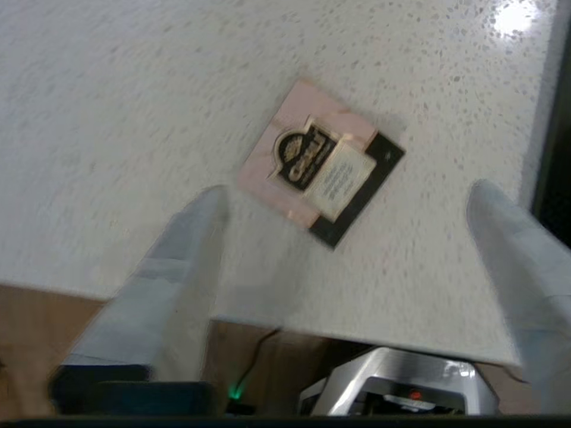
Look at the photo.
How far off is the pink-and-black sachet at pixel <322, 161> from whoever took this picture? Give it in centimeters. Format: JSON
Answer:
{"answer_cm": 28.3}
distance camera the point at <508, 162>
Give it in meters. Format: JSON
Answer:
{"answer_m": 0.270}
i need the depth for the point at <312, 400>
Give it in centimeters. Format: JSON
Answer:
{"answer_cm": 111.3}
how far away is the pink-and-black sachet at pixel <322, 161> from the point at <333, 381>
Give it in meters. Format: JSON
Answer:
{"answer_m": 0.925}
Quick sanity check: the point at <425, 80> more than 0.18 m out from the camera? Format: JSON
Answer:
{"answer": true}
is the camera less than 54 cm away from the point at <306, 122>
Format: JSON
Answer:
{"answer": true}
